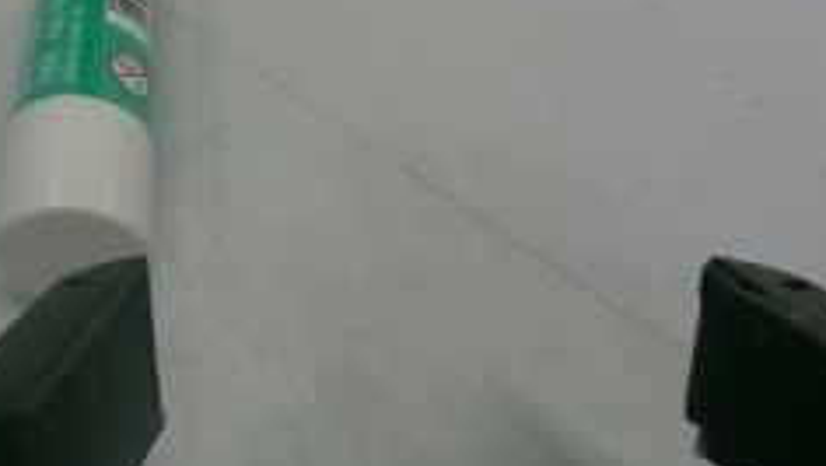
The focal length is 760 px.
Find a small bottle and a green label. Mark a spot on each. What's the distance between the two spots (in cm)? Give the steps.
Small bottle: pixel (82, 159), depth: about 12.4 cm
Green label: pixel (85, 61), depth: about 13.6 cm
Difference across the image: about 2.0 cm
Depth difference = 13.6 - 12.4 = 1.2 cm
Distance = sqrt(difference across the image^2 + depth difference^2) = sqrt(2.0^2 + 1.2^2) = 2.3 cm
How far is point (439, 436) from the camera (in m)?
0.12
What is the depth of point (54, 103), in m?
0.13
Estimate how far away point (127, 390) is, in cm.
8.5
